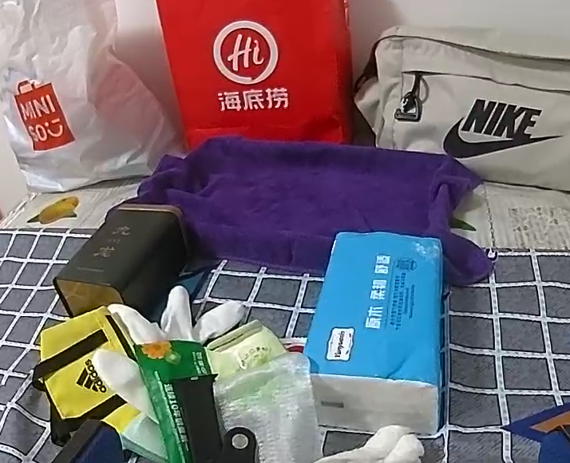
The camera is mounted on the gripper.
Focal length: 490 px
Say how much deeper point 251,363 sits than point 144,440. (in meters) 0.045
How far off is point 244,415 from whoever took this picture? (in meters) 0.304
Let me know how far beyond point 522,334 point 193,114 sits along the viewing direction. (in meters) 0.314
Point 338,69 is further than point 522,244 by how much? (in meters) 0.131
